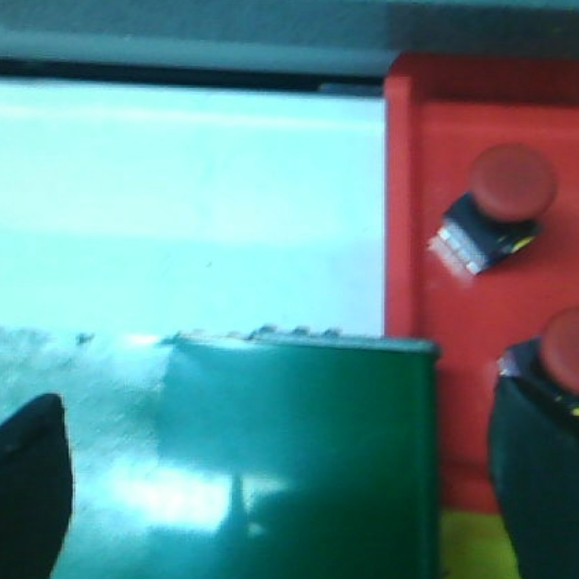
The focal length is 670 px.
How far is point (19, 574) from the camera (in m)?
0.094
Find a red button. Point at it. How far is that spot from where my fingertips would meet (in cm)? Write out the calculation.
Where the fingertips would meet: pixel (290, 438), depth ≈ 11.7 cm
Red button: pixel (513, 183), depth ≈ 30.1 cm
Ahead = object depth - fingertip depth = 30.1 - 11.7 = 18.4 cm
Right of the fingertips ≈ 10.4 cm
Down from the fingertips ≈ -6.3 cm
Distance = √(ahead² + right² + down²) = √(18.4² + 10.4² + (-6.3)²) = 22.1 cm
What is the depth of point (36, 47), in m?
0.402
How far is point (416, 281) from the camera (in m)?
0.350
